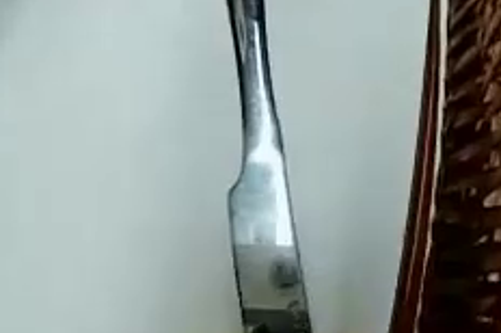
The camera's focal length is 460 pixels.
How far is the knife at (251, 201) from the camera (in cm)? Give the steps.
Actual size ≈ 1.7 cm
Endpoints: (230, 204), (288, 196)
Size in pixels = √((288 − 230)² + (204 − 196)²) = 59 px
Distance = focal length × actual size ÷ size in pixels = 460 × 1.7 ÷ 59 = 13.3 cm
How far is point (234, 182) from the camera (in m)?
0.137
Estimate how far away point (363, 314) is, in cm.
12.5
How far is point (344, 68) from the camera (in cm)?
15.0
